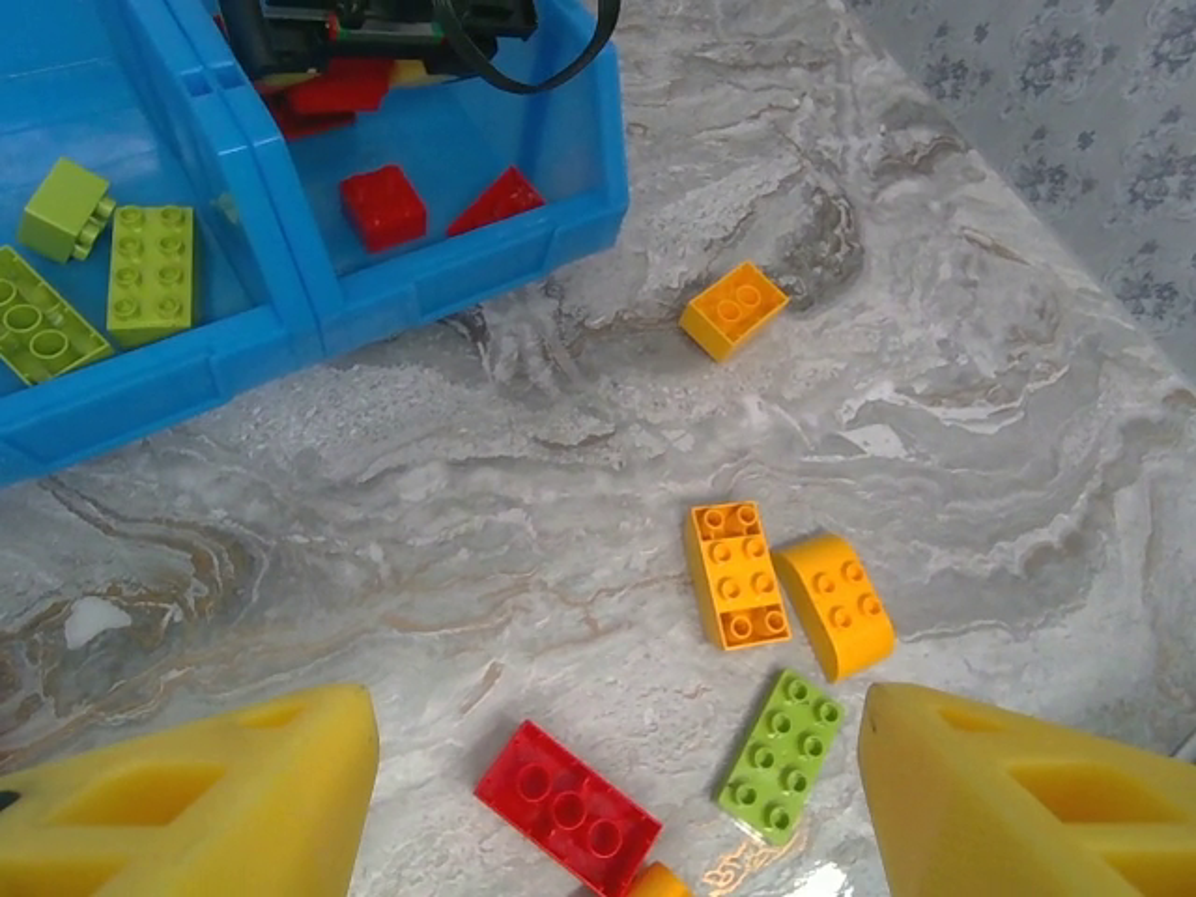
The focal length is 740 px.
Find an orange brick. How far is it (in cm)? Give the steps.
Location: (740, 602)
Endpoints: (716, 504), (751, 646)
Apparent size = √((751 - 716)² + (646 - 504)²) = 146 px
Actual size ≈ 6.3 cm
Distance from the camera = focal length × actual size / apparent size = 740 × 6.3 / 146 = 31.9 cm
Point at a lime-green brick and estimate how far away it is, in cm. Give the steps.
Location: (68, 213)
Endpoints: (45, 254), (89, 172)
Apparent size = √((89 - 45)² + (254 - 172)²) = 93 px
Actual size ≈ 4.1 cm
Distance from the camera = focal length × actual size / apparent size = 740 × 4.1 / 93 = 32.6 cm
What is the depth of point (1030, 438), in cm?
41.3
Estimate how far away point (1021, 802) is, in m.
0.06
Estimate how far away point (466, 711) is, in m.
0.29
